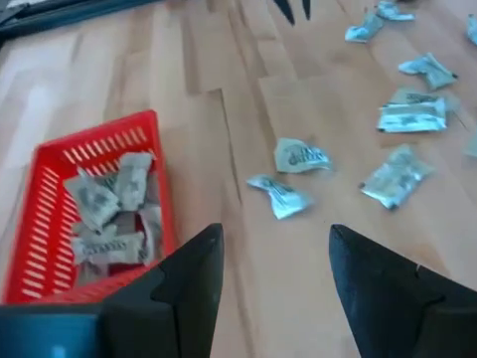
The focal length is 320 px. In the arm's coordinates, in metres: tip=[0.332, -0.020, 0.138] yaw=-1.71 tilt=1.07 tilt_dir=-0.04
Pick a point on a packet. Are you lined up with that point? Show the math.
Packet: pixel (290, 200)
Where the gripper would land if lowered vertically: (299, 342)
Gap right in the image: about 0.004 m
Gap up in the image: about 0.100 m
Image right, in the arm's axes = (cos(yaw), sin(yaw)) = (cos(-1.71), sin(-1.71)) = (-0.139, -0.990)
Image up, in the arm's axes = (-sin(yaw), cos(yaw)) = (0.990, -0.139)
Move = gap right * image right + gap up * image up = 0.004 * (-0.139, -0.990) + 0.100 * (0.990, -0.139) = (0.098, -0.018) m
New position = tip + move = (0.332, -0.020) + (0.098, -0.018) = (0.430, -0.038) m
Distance to move = sqrt(0.098^2 + (-0.018)^2) = 0.100 m
Lined up (within 0.02 m)? 0.100 >= 0.02, so no
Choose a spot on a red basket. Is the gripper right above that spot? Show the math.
Red basket: pixel (43, 271)
Where the gripper would land if lowered vertically: (299, 342)
Gap right in the image: about -0.179 m
Gap up in the image: about 0.045 m
Image right, in the arm's axes = (cos(yaw), sin(yaw)) = (cos(-1.71), sin(-1.71)) = (-0.139, -0.990)
Image up, in the arm's axes = (-sin(yaw), cos(yaw)) = (0.990, -0.139)
Move = gap right * image right + gap up * image up = -0.179 * (-0.139, -0.990) + 0.045 * (0.990, -0.139) = (0.069, 0.171) m
New position = tip + move = (0.332, -0.020) + (0.069, 0.171) = (0.401, 0.151) m
Distance to move = sqrt(0.069^2 + 0.171^2) = 0.184 m
Lined up (within 0.02 m)? 0.184 >= 0.02, so no
